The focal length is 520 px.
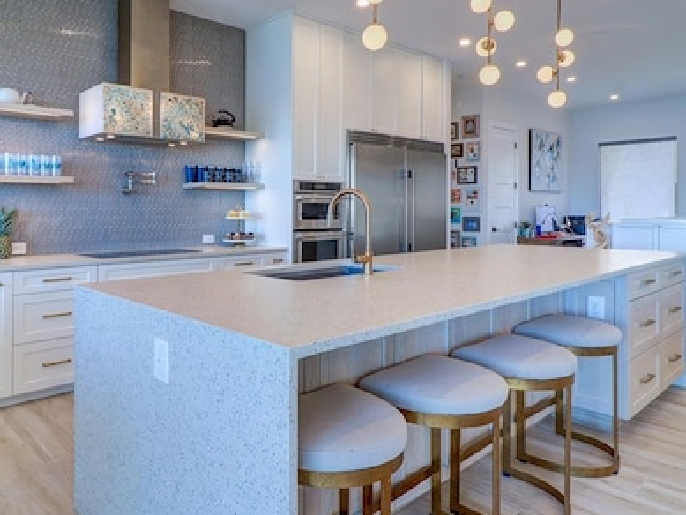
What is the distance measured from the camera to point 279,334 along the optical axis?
3.90 ft

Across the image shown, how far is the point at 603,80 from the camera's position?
269 inches

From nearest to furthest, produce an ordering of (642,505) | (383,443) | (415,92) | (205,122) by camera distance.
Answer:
(383,443), (642,505), (205,122), (415,92)

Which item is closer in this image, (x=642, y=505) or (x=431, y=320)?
(x=431, y=320)

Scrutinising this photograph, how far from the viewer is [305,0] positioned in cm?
387

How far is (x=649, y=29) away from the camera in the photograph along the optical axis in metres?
4.96

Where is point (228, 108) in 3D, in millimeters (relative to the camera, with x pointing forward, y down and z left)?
(4445, -1336, 1036)

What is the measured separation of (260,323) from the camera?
1.28 m

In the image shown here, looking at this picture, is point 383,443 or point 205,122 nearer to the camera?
point 383,443

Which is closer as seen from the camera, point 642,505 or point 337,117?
point 642,505

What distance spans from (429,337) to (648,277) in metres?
1.52

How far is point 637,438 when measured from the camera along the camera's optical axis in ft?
9.71

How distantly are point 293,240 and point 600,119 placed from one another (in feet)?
21.1

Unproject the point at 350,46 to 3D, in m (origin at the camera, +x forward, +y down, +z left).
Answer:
(4.63, -1.92, -0.04)

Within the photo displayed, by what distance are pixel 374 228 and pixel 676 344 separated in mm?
2296

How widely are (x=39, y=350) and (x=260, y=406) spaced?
240 centimetres

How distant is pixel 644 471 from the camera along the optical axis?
2595 millimetres

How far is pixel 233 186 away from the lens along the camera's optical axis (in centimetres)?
426

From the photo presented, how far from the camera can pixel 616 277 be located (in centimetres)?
274

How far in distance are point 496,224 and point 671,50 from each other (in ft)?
8.54

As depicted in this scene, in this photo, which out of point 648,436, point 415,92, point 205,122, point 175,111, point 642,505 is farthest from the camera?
point 415,92

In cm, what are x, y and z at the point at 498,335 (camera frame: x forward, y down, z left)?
(248, 34, -67)

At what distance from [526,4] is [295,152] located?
7.02 feet
